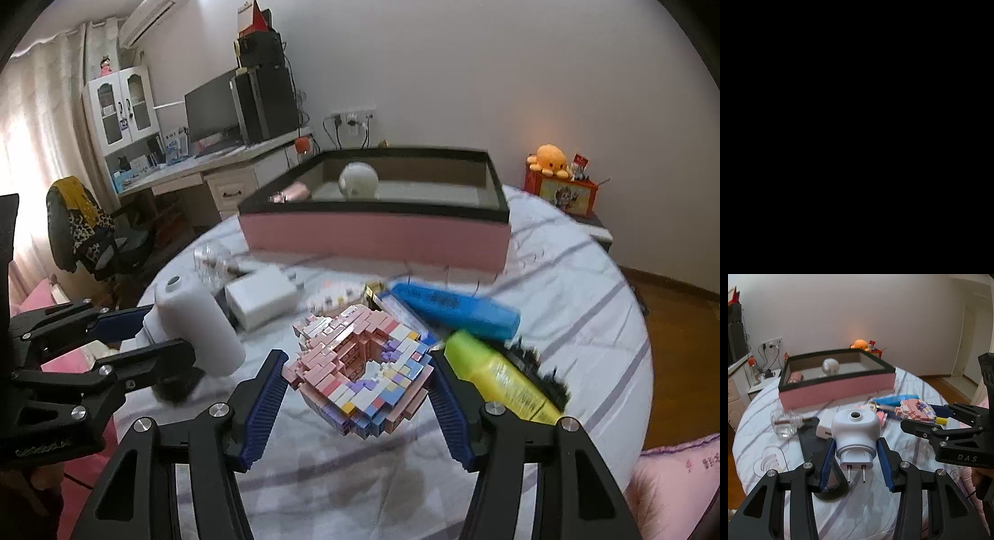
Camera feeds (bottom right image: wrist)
Q1. The point at column 960, row 405 to the black strip near column 808, row 435, how far? Use mm. Just the number.
A1. 253

Q2. The white ball near column 830, row 366 to the point at column 781, row 325, how far? Use mm. Just the number.
A2. 1174

Q3. The point at column 784, row 423 to the point at column 924, row 396, how far? Use mm. Just the number.
A3. 336

